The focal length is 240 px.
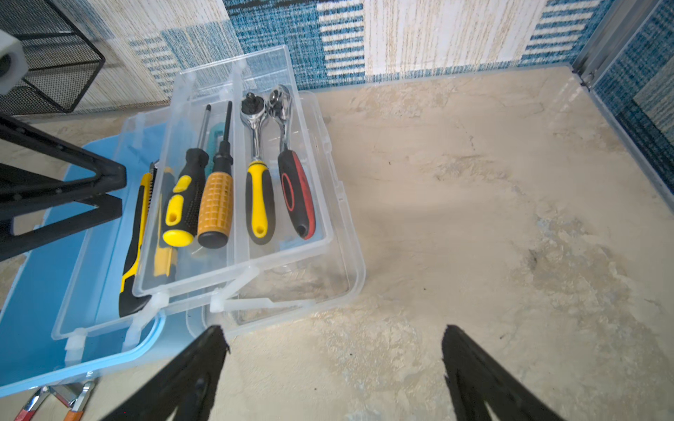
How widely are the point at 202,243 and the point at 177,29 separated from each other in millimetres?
419

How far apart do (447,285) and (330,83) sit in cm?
38.1

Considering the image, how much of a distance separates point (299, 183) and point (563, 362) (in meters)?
0.259

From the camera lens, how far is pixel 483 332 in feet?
0.708

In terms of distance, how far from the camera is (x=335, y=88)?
1.396 ft

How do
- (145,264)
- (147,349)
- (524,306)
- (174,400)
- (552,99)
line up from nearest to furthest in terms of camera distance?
(174,400), (145,264), (147,349), (524,306), (552,99)

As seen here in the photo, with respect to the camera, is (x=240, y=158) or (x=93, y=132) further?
(x=93, y=132)

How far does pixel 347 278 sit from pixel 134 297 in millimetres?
183

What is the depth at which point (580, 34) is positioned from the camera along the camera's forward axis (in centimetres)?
36.1

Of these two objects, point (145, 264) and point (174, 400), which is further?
point (145, 264)

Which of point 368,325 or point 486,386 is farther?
point 368,325

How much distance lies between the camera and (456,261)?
0.815 feet

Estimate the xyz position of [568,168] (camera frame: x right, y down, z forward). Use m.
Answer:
(0.279, -0.043, 0.281)

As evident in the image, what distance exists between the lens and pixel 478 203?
275mm

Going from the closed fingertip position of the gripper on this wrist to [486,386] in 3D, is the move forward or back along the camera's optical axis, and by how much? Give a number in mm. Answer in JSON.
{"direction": "back", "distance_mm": 25}

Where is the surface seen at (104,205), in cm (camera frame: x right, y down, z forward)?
(-19.1, -0.2, 19.7)

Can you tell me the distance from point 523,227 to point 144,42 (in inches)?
24.71

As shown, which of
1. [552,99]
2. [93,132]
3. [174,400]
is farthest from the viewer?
[93,132]

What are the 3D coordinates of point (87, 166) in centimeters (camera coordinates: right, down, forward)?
(-15.4, -2.4, 14.9)

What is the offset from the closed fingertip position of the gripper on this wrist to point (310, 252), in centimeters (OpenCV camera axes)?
(-1.3, -2.4, 5.7)

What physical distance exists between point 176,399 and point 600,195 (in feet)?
1.295

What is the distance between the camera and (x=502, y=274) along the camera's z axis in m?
0.236

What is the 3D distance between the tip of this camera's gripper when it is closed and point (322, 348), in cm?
15.4

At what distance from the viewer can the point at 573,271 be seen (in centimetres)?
22.9

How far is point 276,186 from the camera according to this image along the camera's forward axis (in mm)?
186

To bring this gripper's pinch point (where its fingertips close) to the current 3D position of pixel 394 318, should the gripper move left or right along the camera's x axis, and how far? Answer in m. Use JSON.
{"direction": "right", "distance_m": 0.061}

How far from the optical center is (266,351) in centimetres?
23.4
